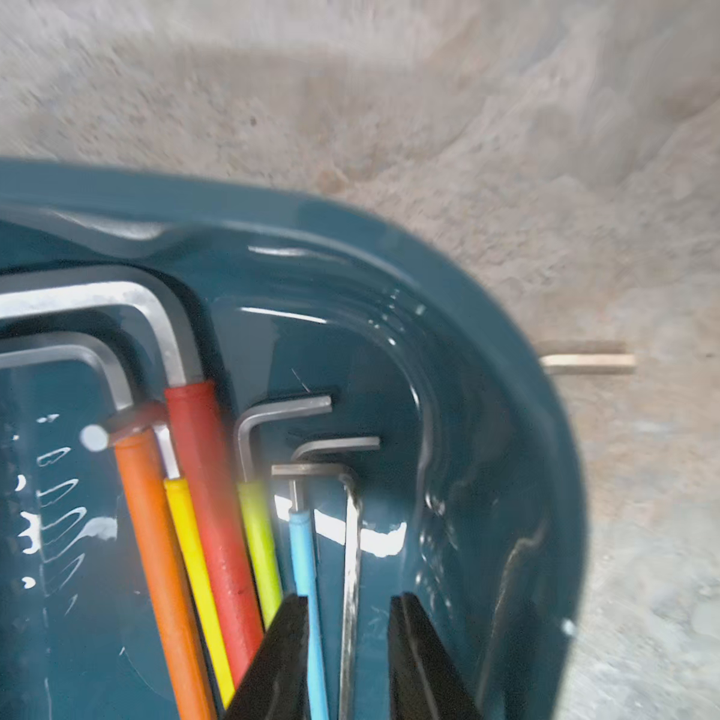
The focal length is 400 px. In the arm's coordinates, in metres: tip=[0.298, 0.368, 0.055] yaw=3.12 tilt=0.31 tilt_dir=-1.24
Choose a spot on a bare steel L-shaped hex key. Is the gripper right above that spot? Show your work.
Bare steel L-shaped hex key: pixel (43, 348)
Going straight down, the gripper lands at: (367, 513)
Offset right in the picture: about -0.088 m
Offset up in the picture: about 0.053 m
Picture right, in the arm's axes = (cos(yaw), sin(yaw)) = (cos(3.12), sin(3.12)) = (-1.000, 0.022)
Picture up, in the arm's axes = (-sin(yaw), cos(yaw)) = (-0.022, -1.000)
Move = offset right * picture right + offset up * picture up = -0.088 * (-1.000, 0.022) + 0.053 * (-0.022, -1.000) = (0.087, -0.055) m
Goal = tip + move = (0.298, 0.368) + (0.087, -0.055) = (0.385, 0.313) m
Distance to move = sqrt(0.087^2 + (-0.055)^2) = 0.103 m
Lined up (within 0.02 m)? 0.103 >= 0.02, so no
